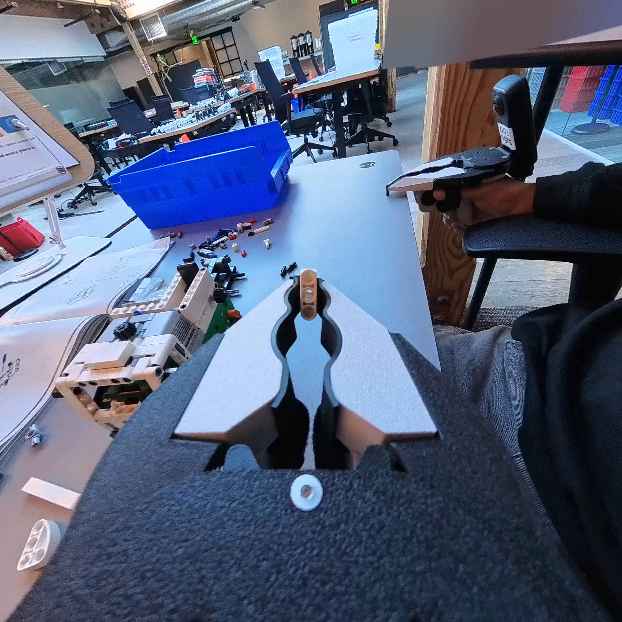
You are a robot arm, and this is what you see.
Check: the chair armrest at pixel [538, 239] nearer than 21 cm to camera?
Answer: No
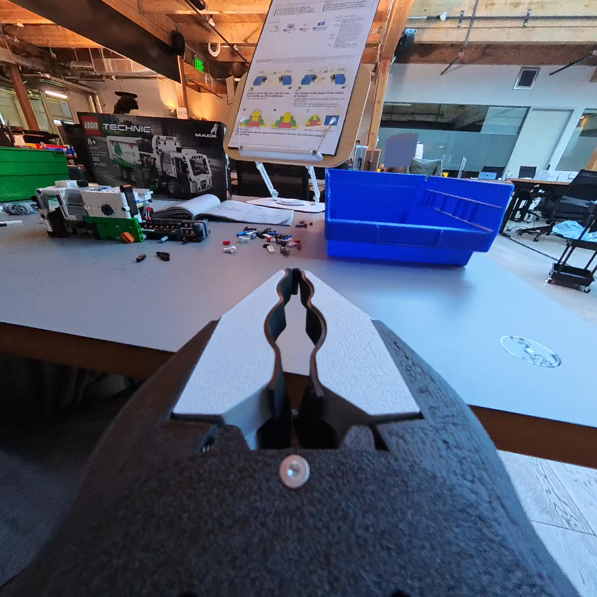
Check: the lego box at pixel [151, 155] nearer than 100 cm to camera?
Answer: Yes
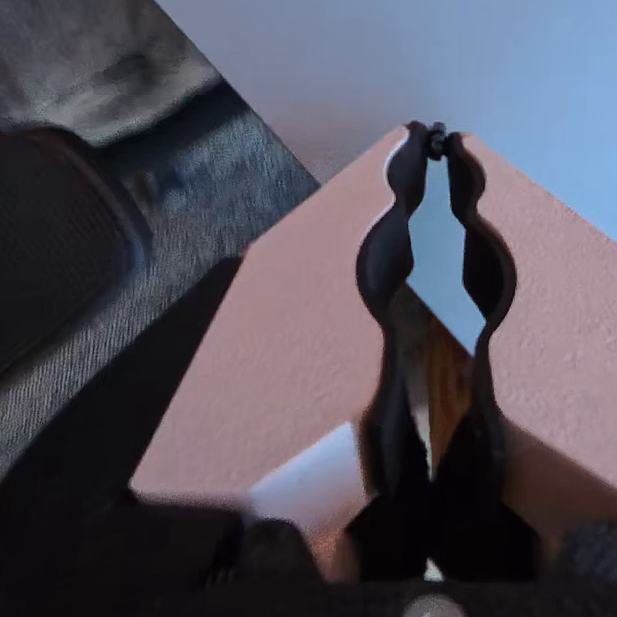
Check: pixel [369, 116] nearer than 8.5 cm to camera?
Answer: No
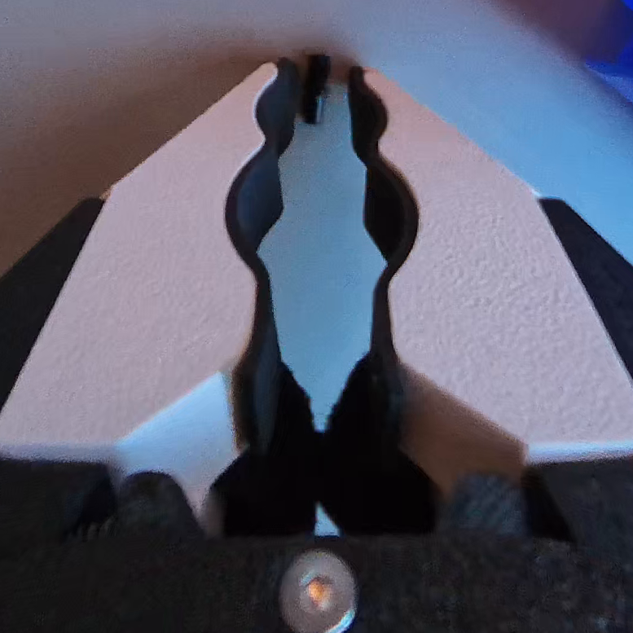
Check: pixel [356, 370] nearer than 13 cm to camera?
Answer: No
